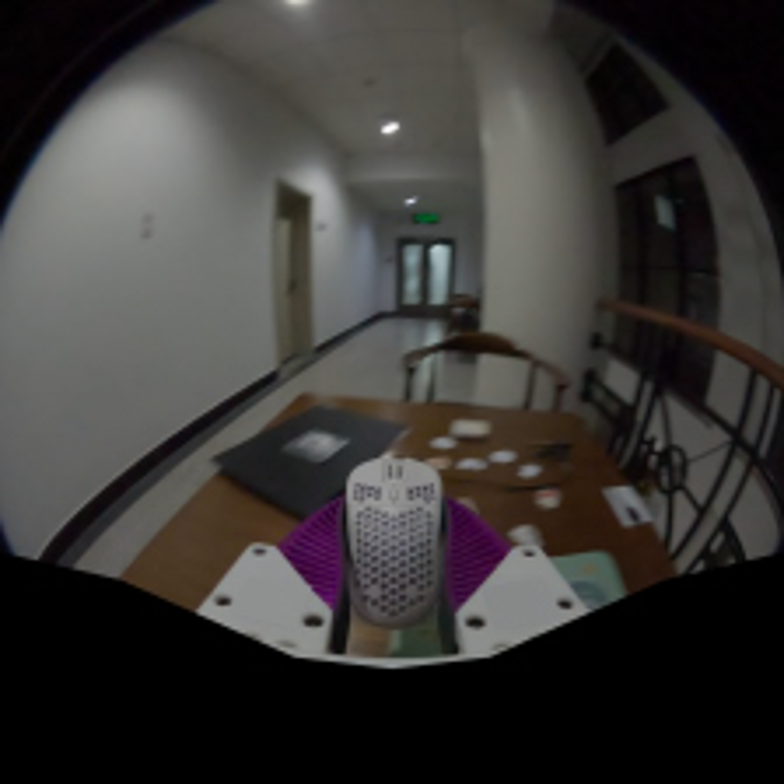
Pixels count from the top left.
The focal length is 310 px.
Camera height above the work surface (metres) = 0.297
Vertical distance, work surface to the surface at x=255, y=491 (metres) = 0.000
